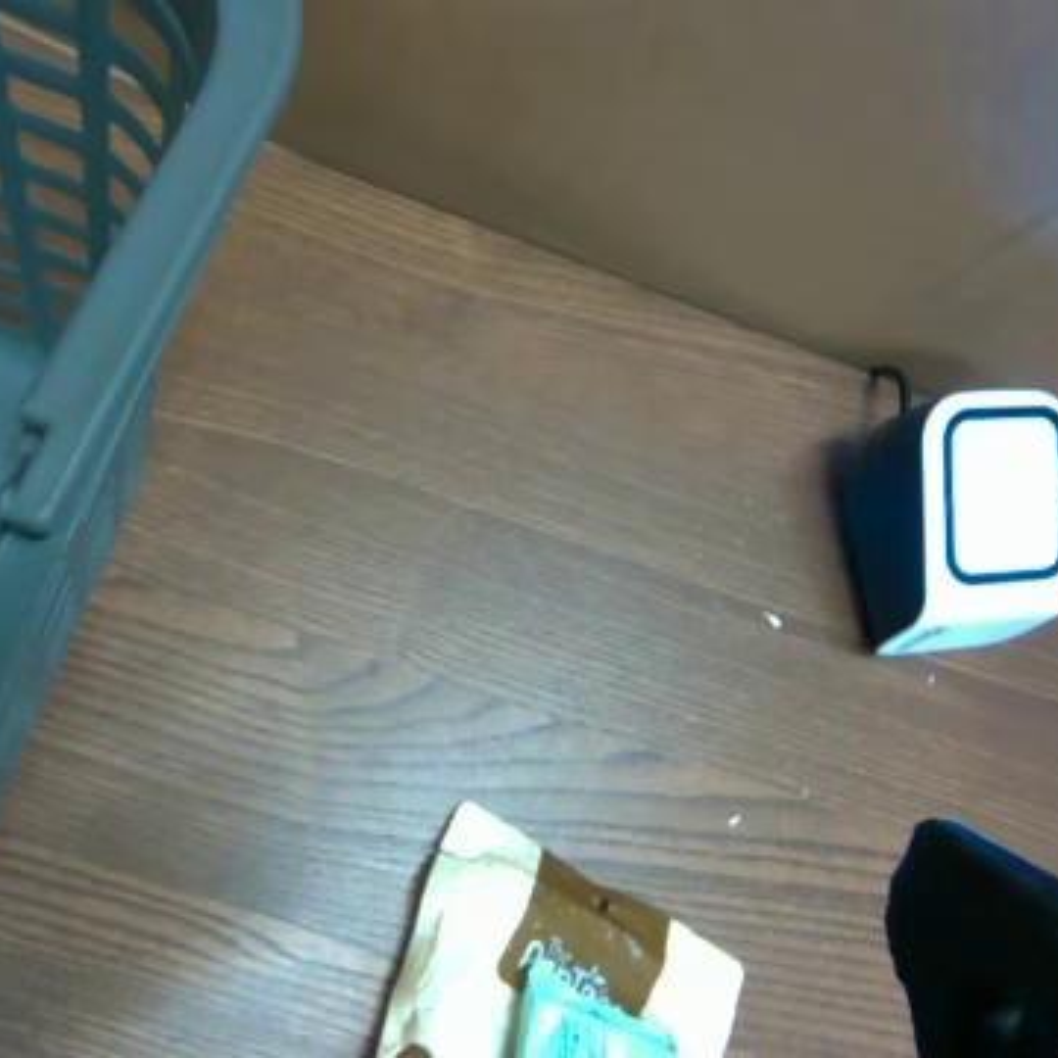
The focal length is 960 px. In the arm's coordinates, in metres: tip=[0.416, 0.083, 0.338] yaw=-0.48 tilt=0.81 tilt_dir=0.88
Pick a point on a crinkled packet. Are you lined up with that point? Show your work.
Crinkled packet: at (518, 915)
Going straight down, the gripper lands at: (226, 859)
Error right in the image ≈ 0.126 m
Error up in the image ≈ -0.022 m
Image right, in the arm's axes = (cos(yaw), sin(yaw)) = (cos(-0.48), sin(-0.48)) = (0.887, -0.462)
Image up, in the arm's axes = (-sin(yaw), cos(yaw)) = (0.462, 0.887)
Move = error right × image right + error up × image up = 0.126 × (0.887, -0.462) + (-0.022) × (0.462, 0.887) = (0.102, -0.078) m
New position = tip + move = (0.416, 0.083) + (0.102, -0.078) = (0.518, 0.005) m
Length of the move = √(0.102² + (-0.078)²) = 0.128 m
Lined up (within 0.02 m)? 0.128 ≥ 0.02, so no
